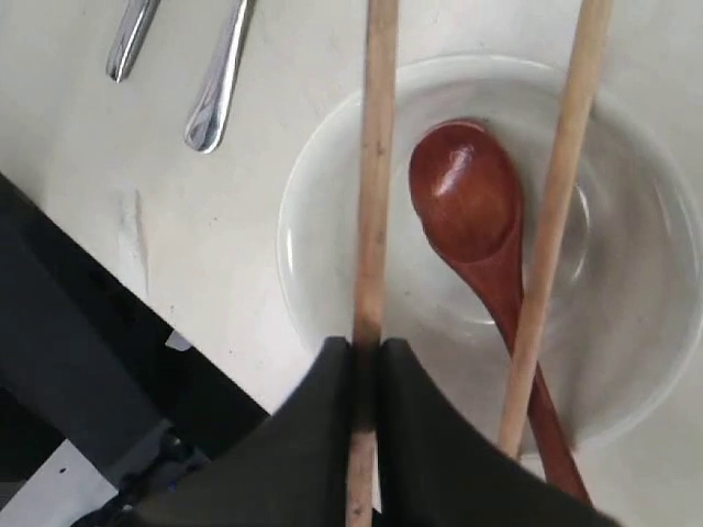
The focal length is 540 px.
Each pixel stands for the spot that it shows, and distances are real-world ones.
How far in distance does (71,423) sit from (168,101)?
29.9 cm

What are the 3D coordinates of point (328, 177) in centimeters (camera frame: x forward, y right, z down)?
(18.8, -0.7, -2.2)

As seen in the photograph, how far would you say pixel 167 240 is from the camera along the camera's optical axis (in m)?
0.283

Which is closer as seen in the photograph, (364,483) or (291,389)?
(364,483)

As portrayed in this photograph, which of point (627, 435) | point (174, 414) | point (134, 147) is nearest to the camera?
point (627, 435)

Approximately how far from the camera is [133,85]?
0.867ft

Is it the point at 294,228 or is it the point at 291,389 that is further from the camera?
the point at 291,389

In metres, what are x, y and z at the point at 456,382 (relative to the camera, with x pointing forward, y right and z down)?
(0.219, 0.043, 0.057)

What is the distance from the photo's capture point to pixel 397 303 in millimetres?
220

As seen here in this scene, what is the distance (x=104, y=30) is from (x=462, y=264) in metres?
0.204

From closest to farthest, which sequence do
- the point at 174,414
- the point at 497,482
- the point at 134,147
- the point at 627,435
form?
the point at 497,482 → the point at 627,435 → the point at 134,147 → the point at 174,414

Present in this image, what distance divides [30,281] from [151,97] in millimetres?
145

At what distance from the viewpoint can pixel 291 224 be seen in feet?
0.614

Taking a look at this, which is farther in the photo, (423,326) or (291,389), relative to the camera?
(291,389)

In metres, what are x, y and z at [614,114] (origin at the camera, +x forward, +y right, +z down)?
(0.139, 0.067, -0.032)

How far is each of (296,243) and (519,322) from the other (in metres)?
0.082

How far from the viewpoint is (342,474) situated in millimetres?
65

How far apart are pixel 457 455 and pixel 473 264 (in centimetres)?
12.4

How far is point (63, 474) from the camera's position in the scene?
1.563 ft

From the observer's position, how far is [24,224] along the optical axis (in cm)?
30.5

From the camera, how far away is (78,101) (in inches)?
11.08

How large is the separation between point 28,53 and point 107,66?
2.21 inches

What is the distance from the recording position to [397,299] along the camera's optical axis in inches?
8.68
